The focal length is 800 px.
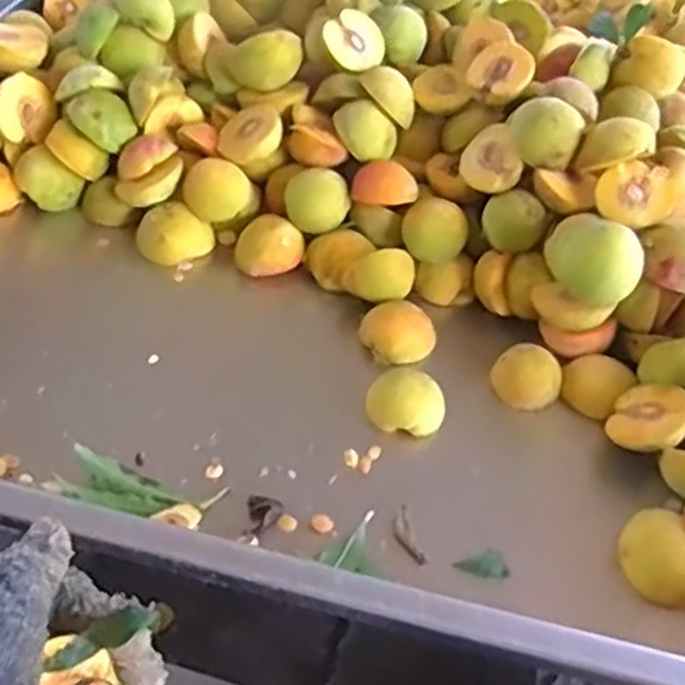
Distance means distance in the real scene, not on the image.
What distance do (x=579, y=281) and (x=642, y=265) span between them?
0.156ft

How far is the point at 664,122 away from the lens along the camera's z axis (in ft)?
2.33

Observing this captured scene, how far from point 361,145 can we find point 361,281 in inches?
5.04

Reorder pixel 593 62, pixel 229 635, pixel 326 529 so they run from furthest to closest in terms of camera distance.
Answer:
pixel 229 635 > pixel 593 62 > pixel 326 529

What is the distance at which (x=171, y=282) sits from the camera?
692 millimetres

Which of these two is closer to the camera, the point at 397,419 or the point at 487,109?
the point at 397,419

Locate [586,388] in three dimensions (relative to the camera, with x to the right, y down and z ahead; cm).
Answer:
(19.1, 3.6, 63.3)

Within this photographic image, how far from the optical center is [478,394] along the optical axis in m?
0.65

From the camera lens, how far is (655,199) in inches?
24.61

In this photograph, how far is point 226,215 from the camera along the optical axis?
0.70 meters

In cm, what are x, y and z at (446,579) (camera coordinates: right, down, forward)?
(6.7, 15.2, 52.2)

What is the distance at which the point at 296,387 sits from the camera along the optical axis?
0.62 m

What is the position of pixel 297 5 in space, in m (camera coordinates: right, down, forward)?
(-0.048, -0.364, 0.860)

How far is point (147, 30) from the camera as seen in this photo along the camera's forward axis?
754 millimetres

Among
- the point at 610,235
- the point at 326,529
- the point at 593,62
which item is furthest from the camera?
the point at 593,62

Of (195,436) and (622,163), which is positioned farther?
(622,163)

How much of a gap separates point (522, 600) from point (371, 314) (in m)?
0.25

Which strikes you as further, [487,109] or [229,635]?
[229,635]

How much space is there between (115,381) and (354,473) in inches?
7.64

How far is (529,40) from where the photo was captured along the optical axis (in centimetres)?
79.0

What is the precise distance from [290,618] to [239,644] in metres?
0.06

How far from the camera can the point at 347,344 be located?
67.2 centimetres

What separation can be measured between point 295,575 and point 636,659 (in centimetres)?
19.3
